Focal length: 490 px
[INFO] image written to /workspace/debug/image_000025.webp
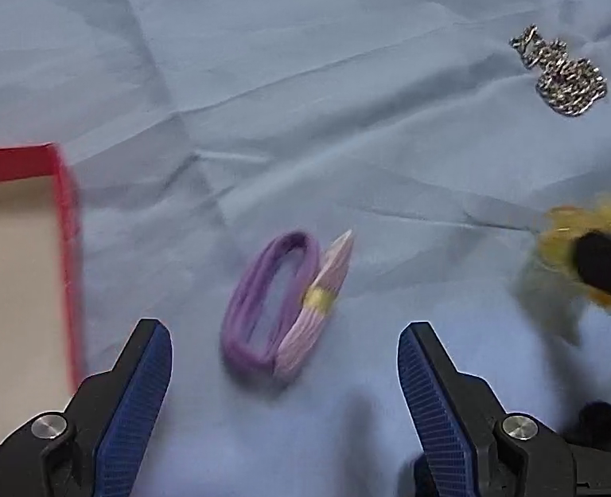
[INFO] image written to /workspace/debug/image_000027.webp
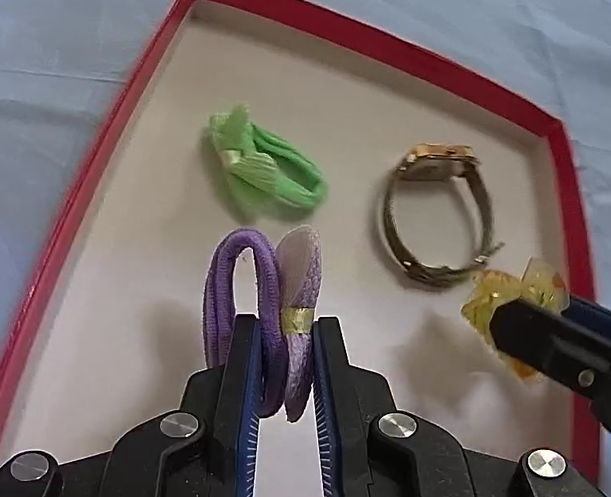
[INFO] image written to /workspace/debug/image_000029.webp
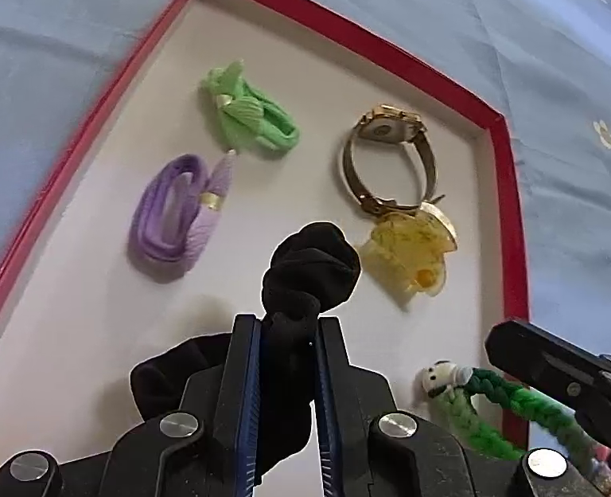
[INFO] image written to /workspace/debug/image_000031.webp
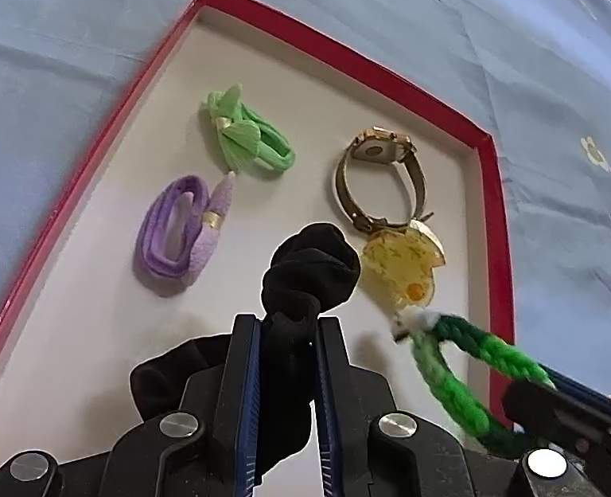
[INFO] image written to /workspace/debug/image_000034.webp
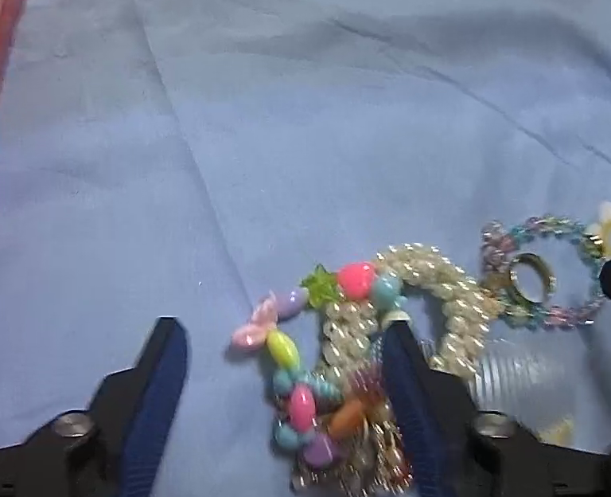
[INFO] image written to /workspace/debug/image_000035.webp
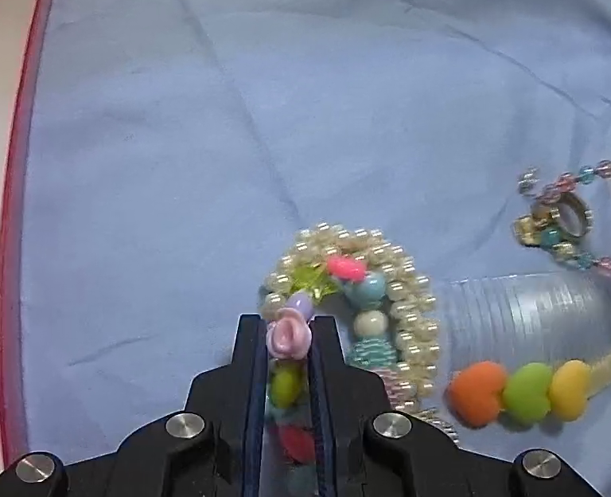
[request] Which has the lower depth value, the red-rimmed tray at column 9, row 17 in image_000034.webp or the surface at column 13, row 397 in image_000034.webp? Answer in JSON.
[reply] {"value": "surface at column 13, row 397 in image_000034.webp"}
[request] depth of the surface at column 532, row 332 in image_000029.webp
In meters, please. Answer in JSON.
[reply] {"value_m": 0.157}
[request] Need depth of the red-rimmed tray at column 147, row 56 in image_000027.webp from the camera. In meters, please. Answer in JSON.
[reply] {"value_m": 0.165}
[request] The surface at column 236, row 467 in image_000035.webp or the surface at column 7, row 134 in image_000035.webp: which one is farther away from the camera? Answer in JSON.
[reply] {"value": "surface at column 7, row 134 in image_000035.webp"}
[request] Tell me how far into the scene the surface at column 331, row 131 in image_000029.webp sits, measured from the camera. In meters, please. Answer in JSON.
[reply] {"value_m": 0.251}
